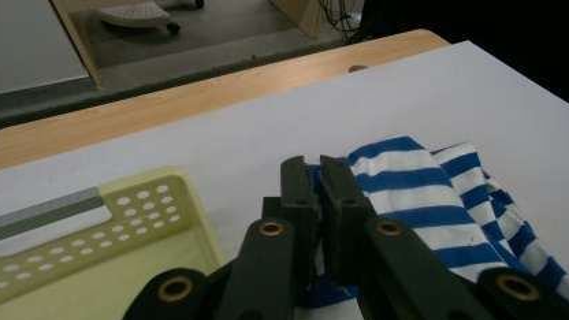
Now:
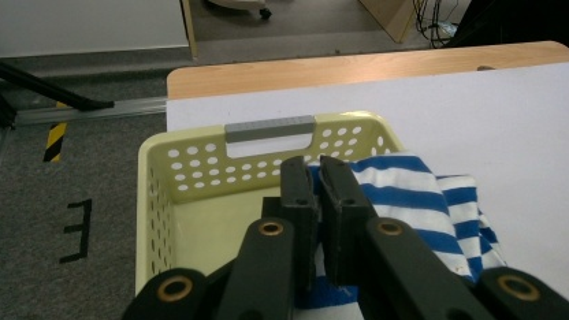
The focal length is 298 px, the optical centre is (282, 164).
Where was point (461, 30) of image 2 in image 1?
[365, 20]
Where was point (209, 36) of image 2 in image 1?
[115, 60]
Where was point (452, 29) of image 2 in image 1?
[360, 18]
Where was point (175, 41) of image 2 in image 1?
[72, 73]
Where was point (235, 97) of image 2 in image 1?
[62, 157]
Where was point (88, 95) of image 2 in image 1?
out of view
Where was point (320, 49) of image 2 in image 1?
[236, 57]
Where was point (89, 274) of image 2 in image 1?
out of view
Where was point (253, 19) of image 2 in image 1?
[162, 35]
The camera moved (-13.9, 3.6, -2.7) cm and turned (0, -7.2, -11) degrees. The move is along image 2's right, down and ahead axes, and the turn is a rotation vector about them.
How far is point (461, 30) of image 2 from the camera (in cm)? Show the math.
Match in image 1: (365, 20)
Lens distortion: small
Without the rotation = (365, 20) rotated by (0, 7.2, 11) degrees = (435, 36)
Disparity in x = 435 − 461 = -26 px
Pixels from centre = 435 − 282 = 153 px
Depth = (focal length × move right − pixels from centre × move ahead) / disparity = (298 × (-13.9) − 153 × (-2.7)) / (-26) = (-4142.2 − (-413.1)) / (-26) = -3729.1 / (-26) = 143.4 cm
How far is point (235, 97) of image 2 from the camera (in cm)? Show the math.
Match in image 1: (62, 157)
Lens distortion: small
Without the rotation = (62, 157) rotated by (0, 7.2, 11) degrees = (120, 122)
Disparity in x = 120 − 235 = -115 px
Pixels from centre = 120 − 282 = -162 px
Depth = (focal length × move right − pixels from centre × move ahead) / disparity = (298 × (-13.9) − (-162) × (-2.7)) / (-115) = (-4142.2 − 437.4) / (-115) = -4579.6 / (-115) = 39.8 cm
